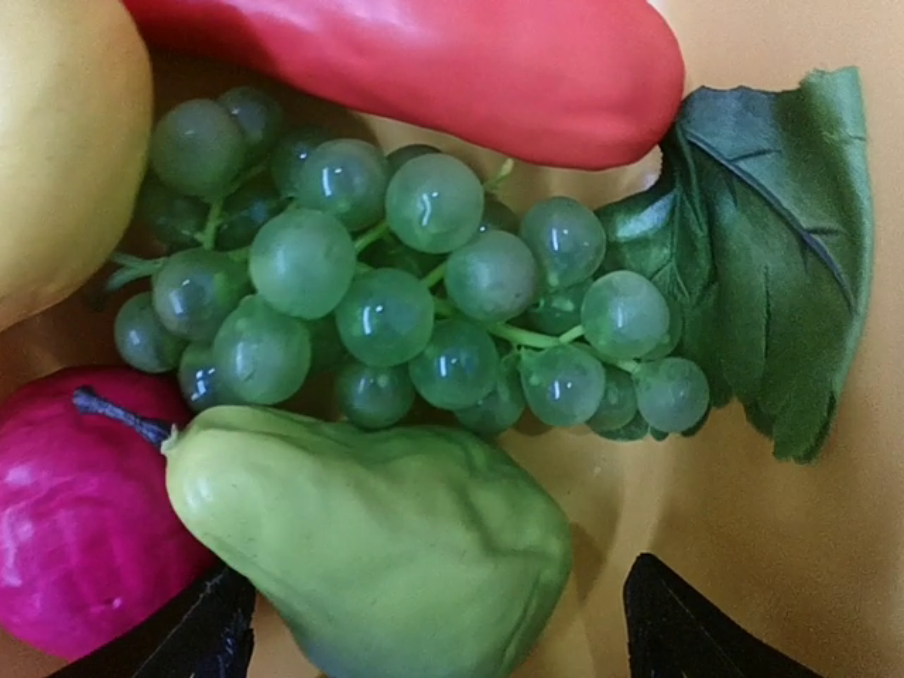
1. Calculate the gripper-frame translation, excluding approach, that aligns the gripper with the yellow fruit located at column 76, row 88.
Left: 5.0 centimeters, up: 9.8 centimeters
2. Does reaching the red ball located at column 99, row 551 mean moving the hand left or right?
Left
